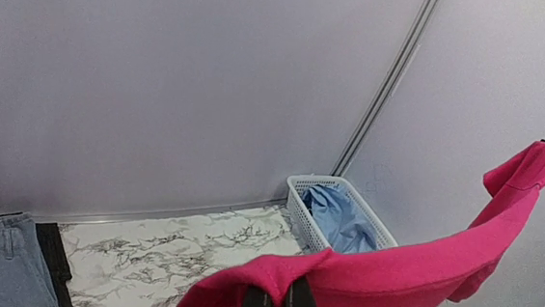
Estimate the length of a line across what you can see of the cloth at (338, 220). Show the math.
Real size ≈ 11.9 cm
Opposite edges: (322, 232), (358, 208)
Apparent size = √((358 − 322)² + (232 − 208)²) = 43 px
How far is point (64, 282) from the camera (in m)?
0.498
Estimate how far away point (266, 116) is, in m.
0.815
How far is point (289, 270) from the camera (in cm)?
8.5
